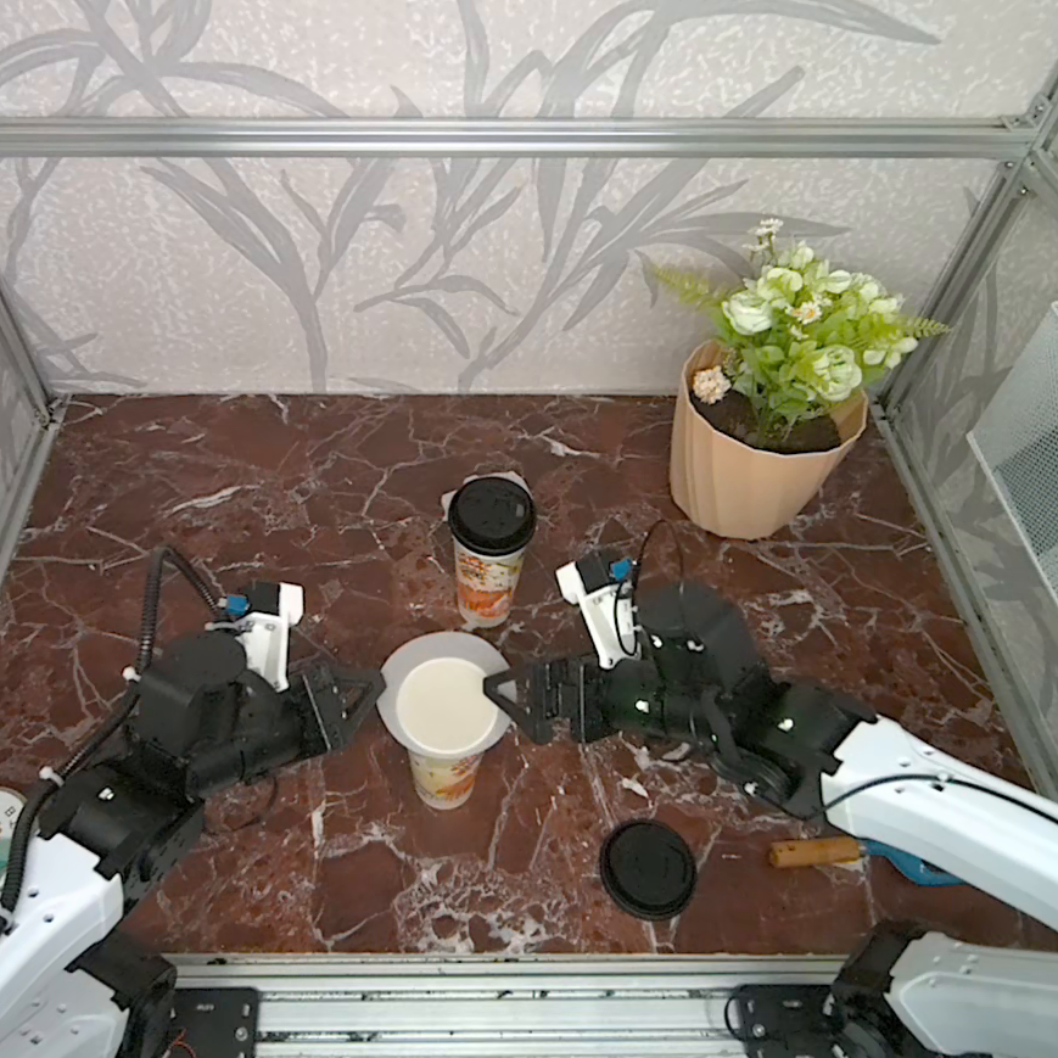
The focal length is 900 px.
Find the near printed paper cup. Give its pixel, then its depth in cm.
(488, 582), 92.0 cm
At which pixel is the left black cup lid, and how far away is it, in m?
(487, 515), 0.881 m
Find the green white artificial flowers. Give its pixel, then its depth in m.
(800, 334), 0.853 m
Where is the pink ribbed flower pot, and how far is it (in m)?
(729, 480), 0.981 m
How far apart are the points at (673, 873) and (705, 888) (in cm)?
3.7
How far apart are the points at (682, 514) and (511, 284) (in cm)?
35.8
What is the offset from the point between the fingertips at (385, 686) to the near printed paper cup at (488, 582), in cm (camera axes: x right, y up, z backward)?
9.9, 7.1, -15.1
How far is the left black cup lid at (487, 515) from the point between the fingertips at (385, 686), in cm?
20.4
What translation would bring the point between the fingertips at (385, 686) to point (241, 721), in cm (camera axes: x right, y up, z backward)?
-10.1, -0.1, 10.6
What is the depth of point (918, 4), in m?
0.878
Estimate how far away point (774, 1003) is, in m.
0.763
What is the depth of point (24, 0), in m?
0.871
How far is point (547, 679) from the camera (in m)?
0.689
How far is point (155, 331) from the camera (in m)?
1.189
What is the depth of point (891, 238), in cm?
108.9
